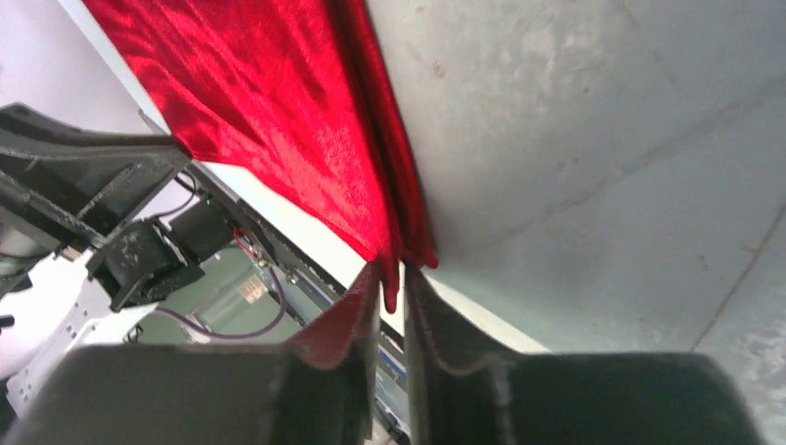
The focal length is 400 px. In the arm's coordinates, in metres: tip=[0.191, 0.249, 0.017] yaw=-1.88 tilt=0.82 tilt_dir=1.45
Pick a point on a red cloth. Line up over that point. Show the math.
Red cloth: pixel (260, 73)
Spot straight below the gripper: (402, 259)
Gap right in the picture ~ -0.067 m
Gap up in the picture ~ 0.048 m
Picture right, in the arm's axes = (cos(yaw), sin(yaw)) = (cos(-1.88), sin(-1.88)) = (-0.304, -0.953)
Picture up, in the arm's axes = (-sin(yaw), cos(yaw)) = (0.953, -0.304)
Move = gap right * picture right + gap up * picture up = -0.067 * (-0.304, -0.953) + 0.048 * (0.953, -0.304) = (0.066, 0.049) m
Goal = tip + move = (0.191, 0.249) + (0.066, 0.049) = (0.257, 0.298) m
Length of the move = sqrt(0.066**2 + 0.049**2) = 0.082 m
Already lined up (within 0.02 m)? 0.082 >= 0.02, so no
